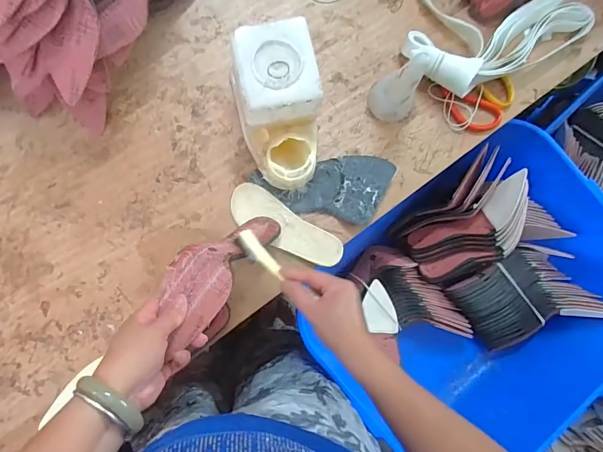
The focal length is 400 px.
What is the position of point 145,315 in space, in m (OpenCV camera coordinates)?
(-0.164, 0.093, 0.410)

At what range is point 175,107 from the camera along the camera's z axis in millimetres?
609

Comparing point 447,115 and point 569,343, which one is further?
point 569,343

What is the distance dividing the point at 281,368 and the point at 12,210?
0.506 metres

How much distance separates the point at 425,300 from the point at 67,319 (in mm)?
632

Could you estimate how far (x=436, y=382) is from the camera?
0.906 m

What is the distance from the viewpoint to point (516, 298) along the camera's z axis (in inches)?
32.85

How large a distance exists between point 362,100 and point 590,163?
0.898 meters

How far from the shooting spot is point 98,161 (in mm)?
588

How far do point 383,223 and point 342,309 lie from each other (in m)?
0.415

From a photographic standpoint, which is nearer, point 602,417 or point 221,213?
point 221,213

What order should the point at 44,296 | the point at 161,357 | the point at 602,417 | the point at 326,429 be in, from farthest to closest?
the point at 602,417 > the point at 44,296 > the point at 326,429 > the point at 161,357

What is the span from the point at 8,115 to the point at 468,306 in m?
0.891

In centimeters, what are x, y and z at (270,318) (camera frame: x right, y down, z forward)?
(-9.6, 28.6, 122.8)

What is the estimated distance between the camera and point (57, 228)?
0.578 metres

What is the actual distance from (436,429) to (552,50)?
64.0 cm

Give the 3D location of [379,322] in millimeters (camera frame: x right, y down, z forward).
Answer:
(155, 193, 807)

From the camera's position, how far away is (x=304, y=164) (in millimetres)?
575

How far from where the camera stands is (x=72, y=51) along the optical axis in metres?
0.476

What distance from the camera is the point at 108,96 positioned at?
1.932 ft

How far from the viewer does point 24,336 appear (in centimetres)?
55.6

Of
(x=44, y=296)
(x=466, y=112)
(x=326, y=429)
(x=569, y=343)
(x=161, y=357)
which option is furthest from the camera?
(x=569, y=343)
